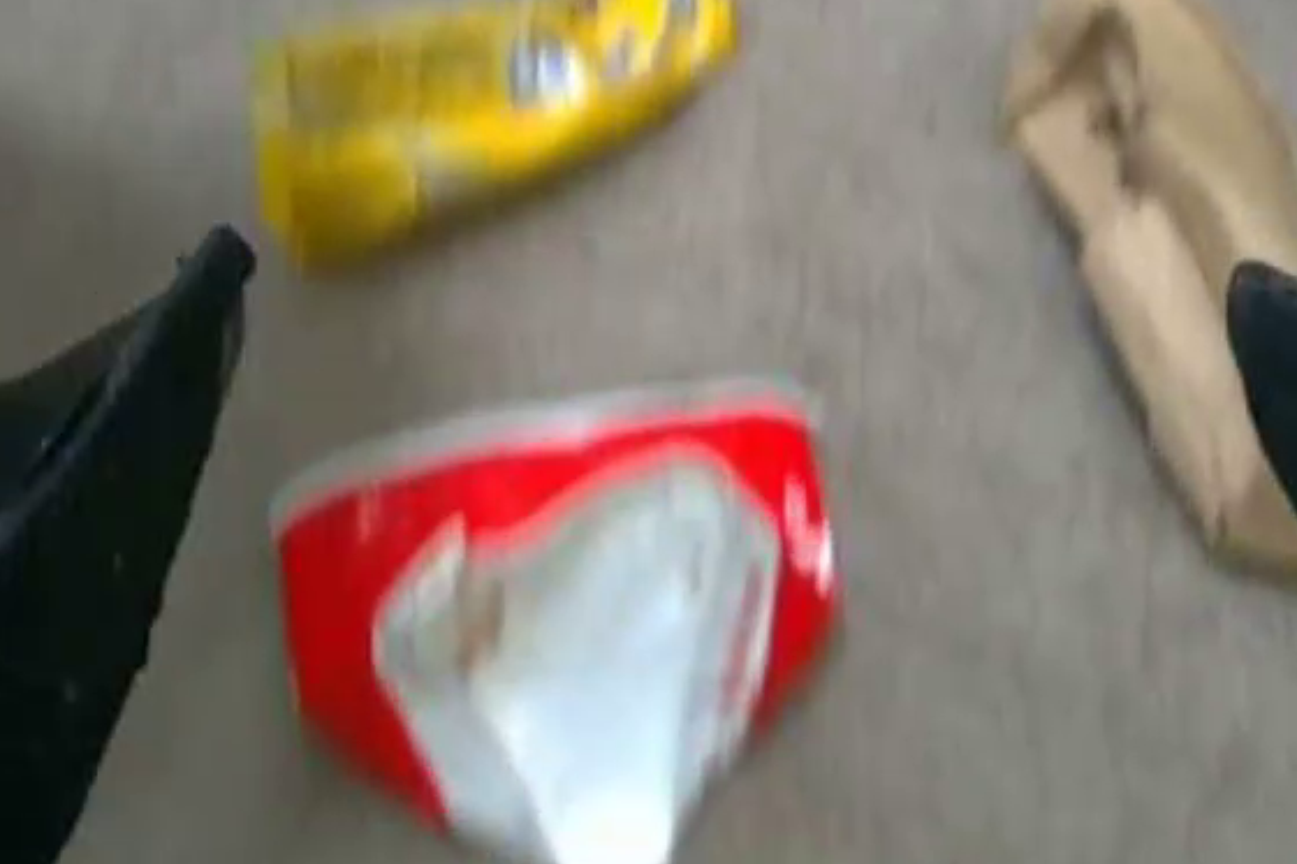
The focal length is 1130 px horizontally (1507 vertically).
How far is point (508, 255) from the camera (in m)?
0.366
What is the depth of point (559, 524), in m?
0.286
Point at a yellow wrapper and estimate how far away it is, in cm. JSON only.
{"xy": [394, 123], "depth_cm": 35.9}
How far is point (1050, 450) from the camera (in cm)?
34.0
